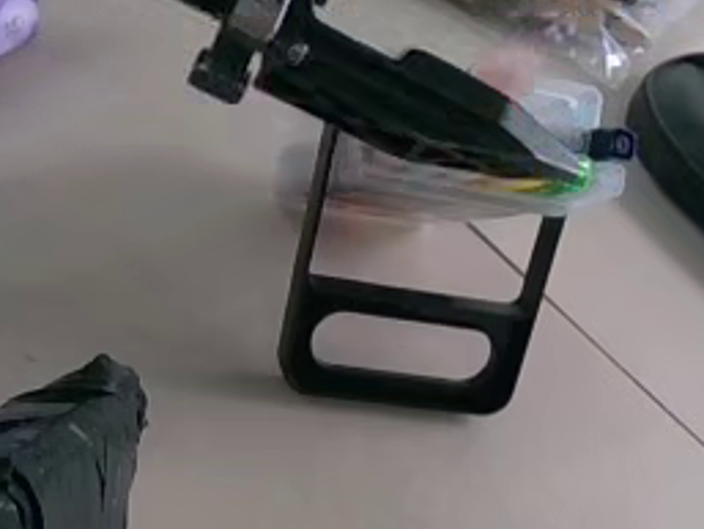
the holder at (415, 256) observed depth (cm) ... 40.9
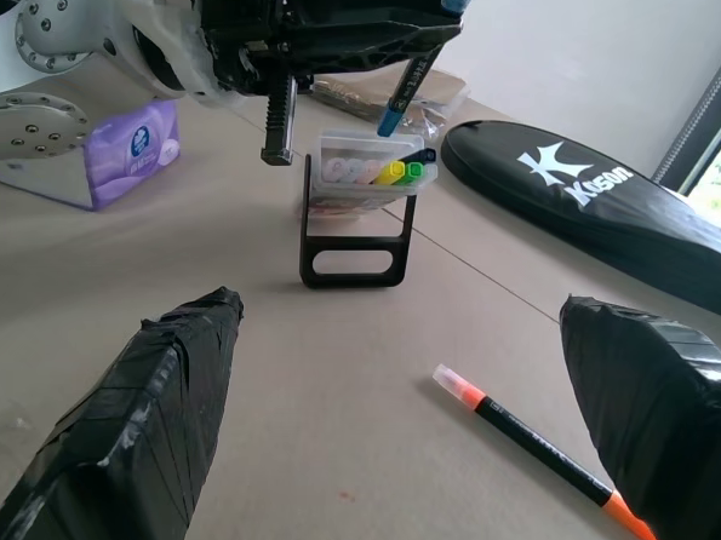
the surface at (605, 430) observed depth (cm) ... 8.3
